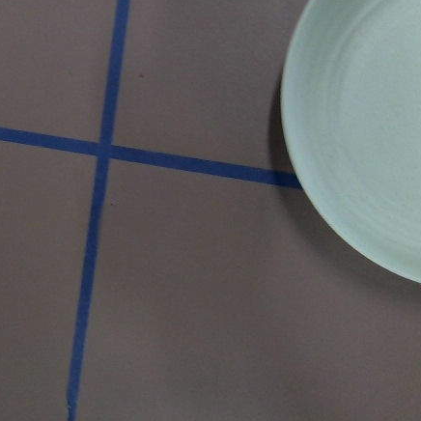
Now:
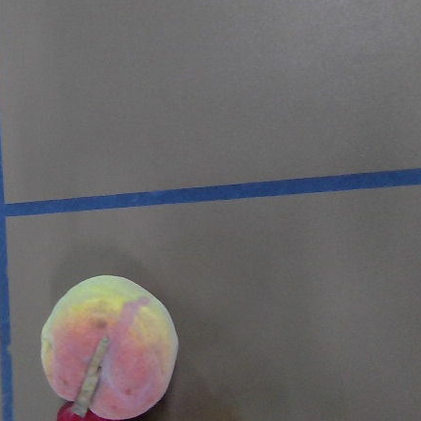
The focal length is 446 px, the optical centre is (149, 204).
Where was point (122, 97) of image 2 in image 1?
out of view
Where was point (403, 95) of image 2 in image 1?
out of view
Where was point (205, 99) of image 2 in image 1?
out of view
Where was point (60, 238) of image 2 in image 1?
out of view
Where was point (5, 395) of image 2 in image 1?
out of view
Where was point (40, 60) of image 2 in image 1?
out of view
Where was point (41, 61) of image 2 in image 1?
out of view
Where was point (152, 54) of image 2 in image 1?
out of view
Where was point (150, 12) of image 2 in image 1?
out of view
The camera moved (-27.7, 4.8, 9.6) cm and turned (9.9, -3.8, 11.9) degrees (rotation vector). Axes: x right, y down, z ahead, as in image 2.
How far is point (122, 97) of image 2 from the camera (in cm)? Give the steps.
In image 1: out of view, so can't triangulate
Depth by eye ≈ 32.2 cm
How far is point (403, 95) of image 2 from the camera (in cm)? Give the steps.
In image 1: out of view, so can't triangulate
Depth by eye ≈ 27.4 cm
